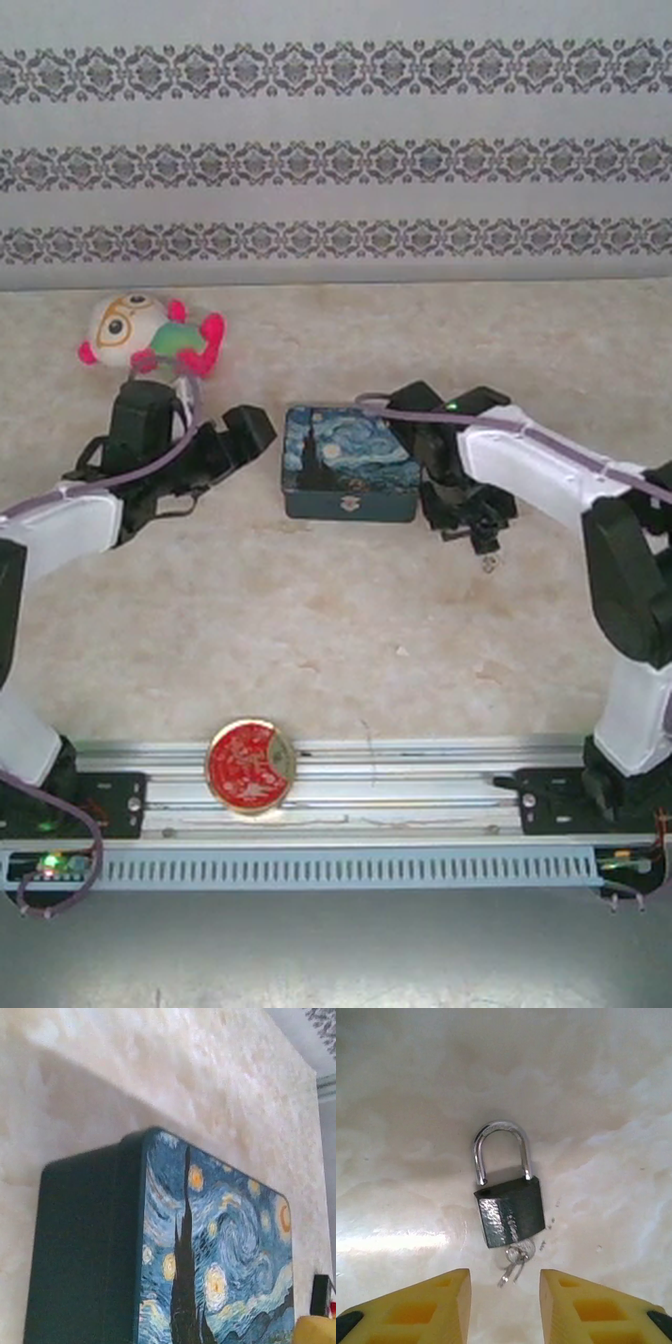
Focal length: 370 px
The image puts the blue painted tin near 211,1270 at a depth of one hundred eighty-three millimetres.
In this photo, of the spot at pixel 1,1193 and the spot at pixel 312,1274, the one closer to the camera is the spot at pixel 1,1193.
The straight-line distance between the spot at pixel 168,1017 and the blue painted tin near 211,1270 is two hundred thirty-seven millimetres.
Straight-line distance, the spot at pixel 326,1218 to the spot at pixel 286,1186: one hundred eighty-seven millimetres.
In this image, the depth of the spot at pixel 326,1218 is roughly six hundred fifty-nine millimetres.
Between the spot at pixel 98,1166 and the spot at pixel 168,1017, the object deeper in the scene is the spot at pixel 168,1017.
